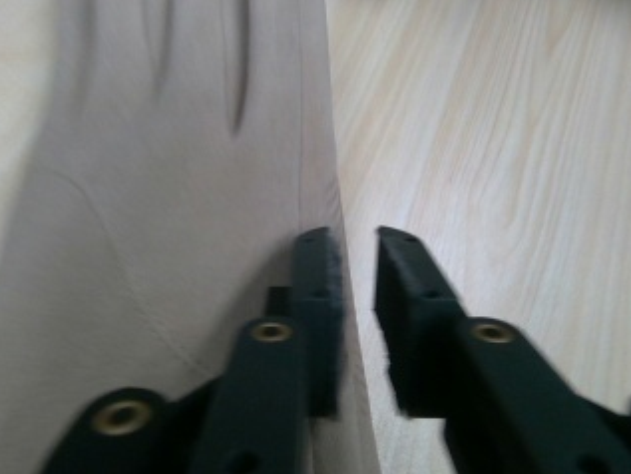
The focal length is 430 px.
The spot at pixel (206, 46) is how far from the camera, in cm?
15.9 cm
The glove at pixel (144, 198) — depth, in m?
0.121 m
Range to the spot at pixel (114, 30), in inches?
6.1 in
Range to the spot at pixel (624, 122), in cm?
20.2 cm
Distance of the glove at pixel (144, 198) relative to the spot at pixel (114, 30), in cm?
7.5 cm
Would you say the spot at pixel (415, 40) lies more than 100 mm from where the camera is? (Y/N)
Y
